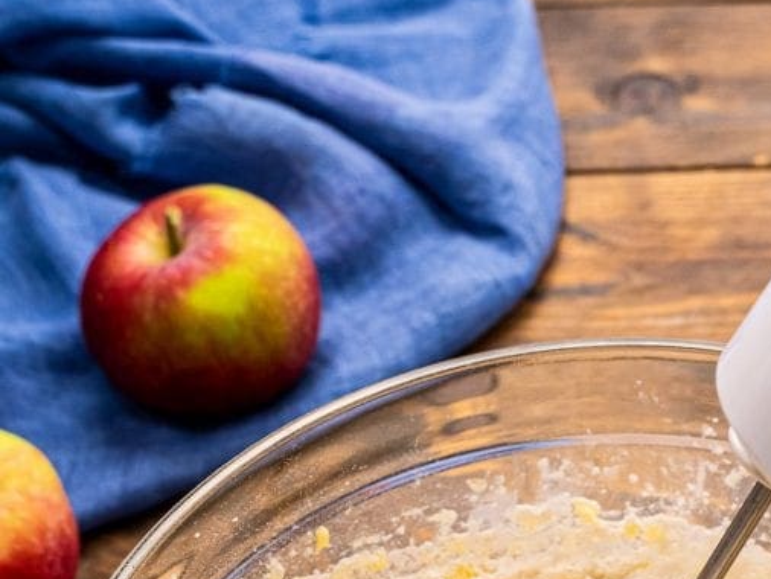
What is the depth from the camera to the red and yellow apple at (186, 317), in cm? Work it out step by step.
Edge pixels: (80, 302), (321, 302)
Real size across the view ≈ 6.4 cm
Apparent size = 321 - 80 = 241 px
Focal length ≈ 3870 px
Distance = focal length × real size / apparent size = 3870 × 6.4 / 241 = 102.8 cm
